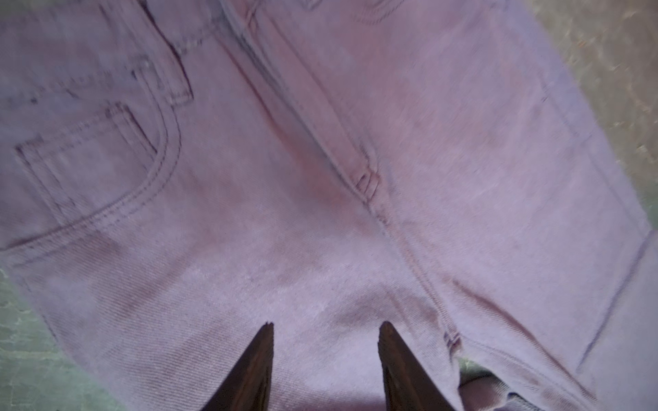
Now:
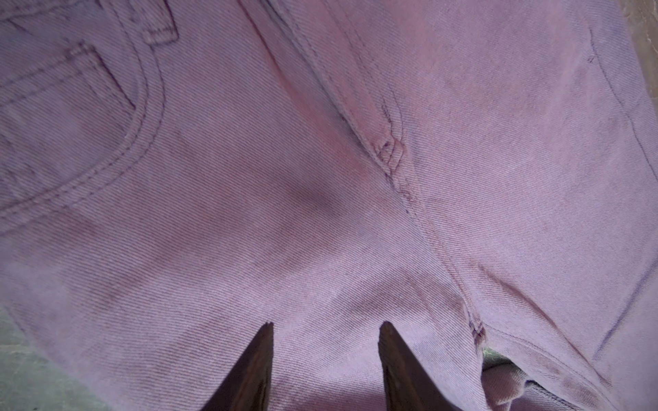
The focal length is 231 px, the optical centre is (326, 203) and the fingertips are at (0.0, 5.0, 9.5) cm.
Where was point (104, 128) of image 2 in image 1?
[131, 168]
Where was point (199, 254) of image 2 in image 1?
[203, 271]
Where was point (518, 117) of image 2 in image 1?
[480, 149]
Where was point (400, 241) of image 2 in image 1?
[378, 259]
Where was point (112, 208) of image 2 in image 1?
[134, 232]
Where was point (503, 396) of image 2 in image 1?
[484, 405]
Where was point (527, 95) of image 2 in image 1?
[488, 131]
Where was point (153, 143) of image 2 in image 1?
[169, 179]
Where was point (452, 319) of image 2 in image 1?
[426, 329]
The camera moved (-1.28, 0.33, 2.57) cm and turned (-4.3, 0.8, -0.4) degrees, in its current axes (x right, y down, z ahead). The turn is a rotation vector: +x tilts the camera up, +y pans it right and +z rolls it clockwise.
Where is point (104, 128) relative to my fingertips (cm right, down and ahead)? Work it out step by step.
Match in image 1: (131, 168)
Lens distortion: small, but non-square pixels can throw off triangulation
Estimated depth ≈ 11.2 cm
Right of the camera ≈ -10.8 cm
Down from the camera ≈ -3.4 cm
From the fingertips = (right, down, depth) - fingertips = (-10.8, -3.4, 11.2) - (0.0, 5.0, 9.5) = (-10.8, -8.4, 1.7) cm
Would closing now pinch that exact spot? no
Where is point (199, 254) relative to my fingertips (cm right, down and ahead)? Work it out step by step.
Match in image 1: (203, 271)
Lens distortion: small
Corrected for the turn = (203, 271) rotated by (4.3, -0.8, 0.4) degrees = (201, 252)
Shift in x = 201 - 199 = 2 px, too small to triangulate
Estimated depth ≈ 13.2 cm
Right of the camera ≈ -7.3 cm
Down from the camera ≈ 2.7 cm
From the fingertips = (right, down, depth) - fingertips = (-7.3, 2.7, 13.2) - (0.0, 5.0, 9.5) = (-7.3, -2.3, 3.7) cm
Would closing now pinch that exact spot? no
